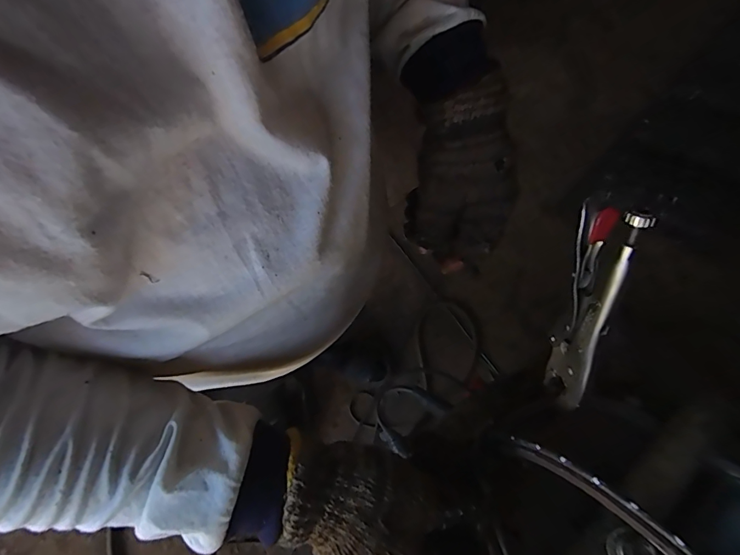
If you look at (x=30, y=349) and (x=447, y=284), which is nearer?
(x=30, y=349)

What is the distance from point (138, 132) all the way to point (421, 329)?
3.818ft

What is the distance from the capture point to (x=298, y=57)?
8.59 inches

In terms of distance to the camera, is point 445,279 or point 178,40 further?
point 445,279

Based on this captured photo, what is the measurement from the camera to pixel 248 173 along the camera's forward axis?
227mm

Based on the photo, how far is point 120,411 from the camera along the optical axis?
0.252m

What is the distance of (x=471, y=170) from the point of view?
0.346 m

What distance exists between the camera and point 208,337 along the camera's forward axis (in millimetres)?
255

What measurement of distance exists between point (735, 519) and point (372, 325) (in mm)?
995

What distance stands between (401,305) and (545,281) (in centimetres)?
47.3

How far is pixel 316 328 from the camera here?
1.021 ft

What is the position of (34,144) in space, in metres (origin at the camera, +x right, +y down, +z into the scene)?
(-0.110, -0.044, 0.140)

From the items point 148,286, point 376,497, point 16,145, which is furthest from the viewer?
point 376,497

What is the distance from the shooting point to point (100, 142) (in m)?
0.155

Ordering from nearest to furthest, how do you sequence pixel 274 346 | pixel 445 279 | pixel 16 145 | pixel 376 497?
pixel 16 145 < pixel 376 497 < pixel 274 346 < pixel 445 279

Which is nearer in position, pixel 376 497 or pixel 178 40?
pixel 178 40

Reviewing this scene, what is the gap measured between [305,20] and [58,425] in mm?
249

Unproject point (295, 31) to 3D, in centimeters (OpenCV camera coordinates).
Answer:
(-3.5, -11.6, 20.5)

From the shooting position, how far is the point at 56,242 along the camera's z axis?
165 mm

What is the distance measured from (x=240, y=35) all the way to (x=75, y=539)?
131.8cm

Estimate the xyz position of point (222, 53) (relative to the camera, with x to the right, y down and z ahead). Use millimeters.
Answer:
(-59, -89, 172)

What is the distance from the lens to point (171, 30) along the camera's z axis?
167 millimetres

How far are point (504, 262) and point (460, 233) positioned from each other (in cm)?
116.5
